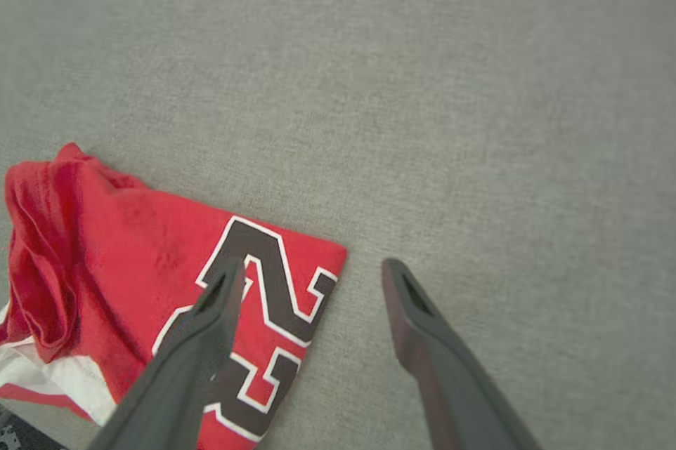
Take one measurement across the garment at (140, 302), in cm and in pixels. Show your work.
True size ≈ 13.7 cm
Opposite edges: (93, 419), (184, 198)
Apparent size = sqrt((184 - 93)^2 + (419 - 198)^2) = 239 px
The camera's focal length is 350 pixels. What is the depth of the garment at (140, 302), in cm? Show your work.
Depth = focal length * true size / apparent size = 350 * 13.7 / 239 = 20.1 cm
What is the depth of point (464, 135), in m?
0.20
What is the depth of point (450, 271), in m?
0.19
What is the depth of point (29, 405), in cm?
24.4
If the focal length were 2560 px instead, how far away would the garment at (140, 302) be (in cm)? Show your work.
Depth = focal length * true size / apparent size = 2560 * 13.7 / 239 = 146.7 cm
